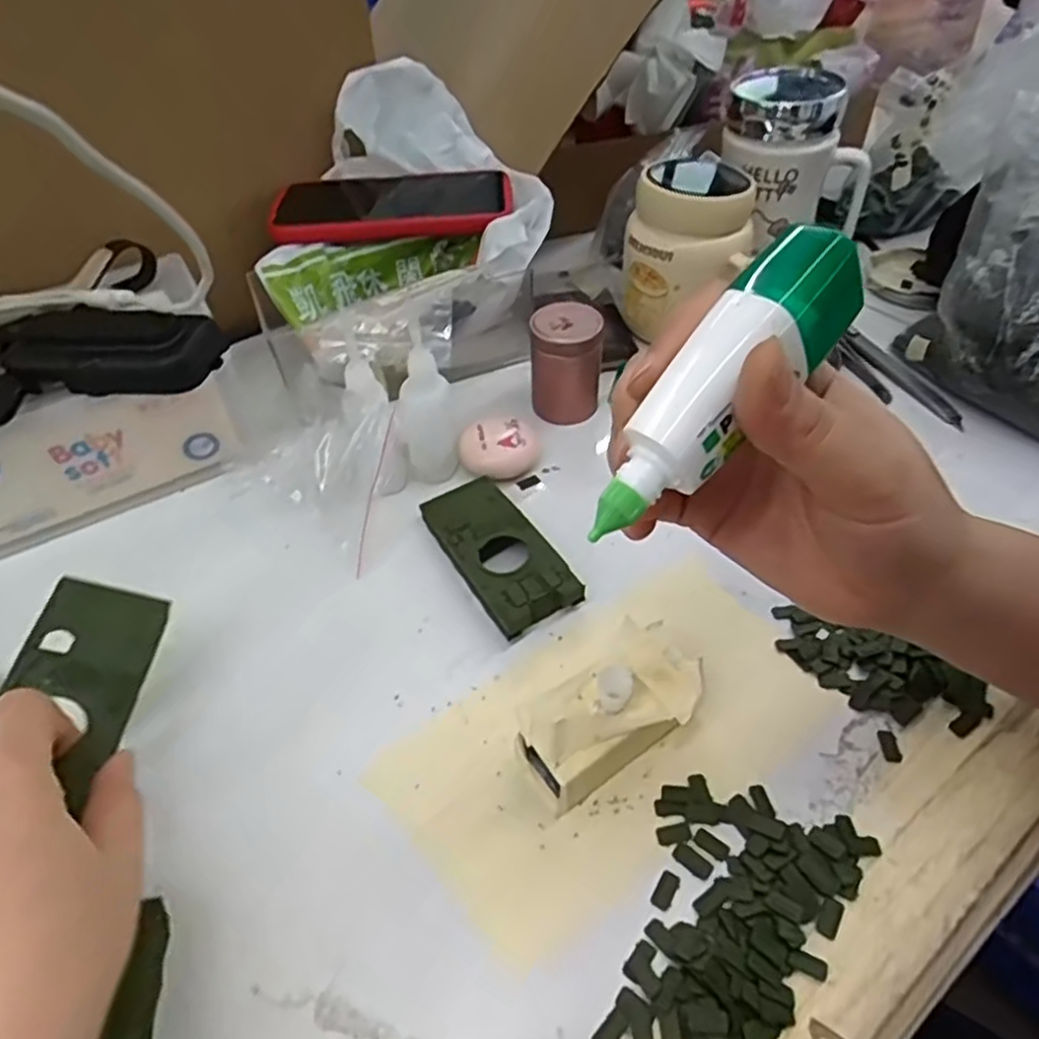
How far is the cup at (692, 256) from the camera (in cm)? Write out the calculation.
Edges: (653, 163), (653, 341)
Real size ~ 12.3 cm
Size in pixels = 341 - 163 = 178 px
Focal length ~ 700 px
Distance from the camera = focal length * real size / size in pixels = 700 * 12.3 / 178 = 48.4 cm
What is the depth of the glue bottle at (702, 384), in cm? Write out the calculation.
Edges: (860, 257), (588, 536)
Real size ~ 10.5 cm
Size in pixels = sqrt((860 - 588)**2 + (536 - 257)**2) = 390 px
Distance from the camera = focal length * real size / size in pixels = 700 * 10.5 / 390 = 18.8 cm
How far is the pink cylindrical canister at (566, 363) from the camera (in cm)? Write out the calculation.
Edges: (566, 301), (566, 426)
Real size ~ 8.0 cm
Size in pixels = 426 - 301 = 125 px
Distance from the camera = focal length * real size / size in pixels = 700 * 8.0 / 125 = 44.8 cm
